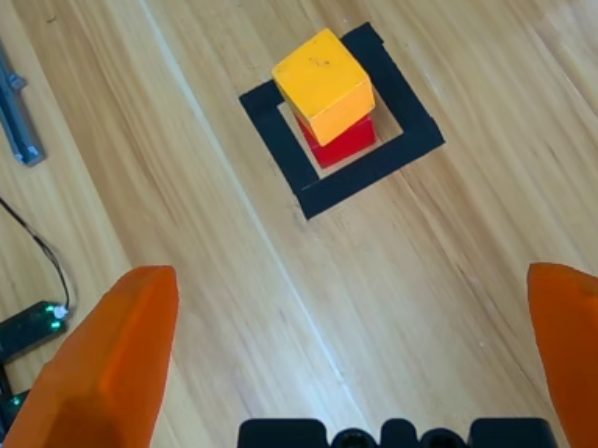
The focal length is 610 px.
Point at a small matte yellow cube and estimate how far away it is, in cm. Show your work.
Position in the image: (323, 83)
Edges: (298, 50), (353, 124)
Size in pixels = sqrt((353 - 298)^2 + (124 - 50)^2) = 92 px
Real size ≈ 5.0 cm
Distance from the camera = focal length * real size / size in pixels = 610 * 5.0 / 92 = 33.2 cm
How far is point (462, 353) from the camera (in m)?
0.366
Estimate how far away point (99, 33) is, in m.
0.450
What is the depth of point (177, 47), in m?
0.437
